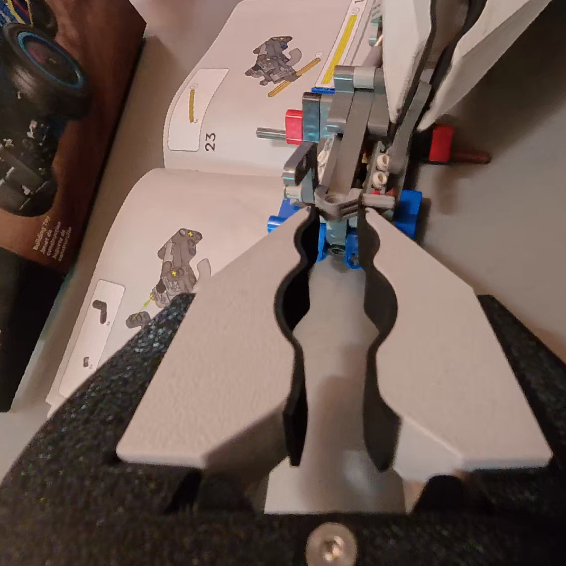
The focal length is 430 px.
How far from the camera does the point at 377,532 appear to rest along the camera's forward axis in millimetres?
53

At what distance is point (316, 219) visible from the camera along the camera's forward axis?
12.7 cm

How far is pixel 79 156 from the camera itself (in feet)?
0.811

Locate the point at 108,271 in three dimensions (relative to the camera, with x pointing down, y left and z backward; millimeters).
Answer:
(-7, 81, -217)

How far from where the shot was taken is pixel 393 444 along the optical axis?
7.1cm

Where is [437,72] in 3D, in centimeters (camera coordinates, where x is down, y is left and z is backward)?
(-6.7, -4.9, -12.5)

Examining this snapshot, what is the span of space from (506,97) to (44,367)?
0.251 meters

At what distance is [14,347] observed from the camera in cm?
21.9

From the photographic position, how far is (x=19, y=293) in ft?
0.721

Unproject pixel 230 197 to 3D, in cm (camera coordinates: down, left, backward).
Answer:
(-4.2, 2.3, -20.3)

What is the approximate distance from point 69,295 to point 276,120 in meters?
0.140

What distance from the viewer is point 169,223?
8.21 inches

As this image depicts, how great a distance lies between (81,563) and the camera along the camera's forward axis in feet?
0.185

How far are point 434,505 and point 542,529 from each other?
0.046 ft

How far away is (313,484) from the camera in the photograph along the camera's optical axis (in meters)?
0.153
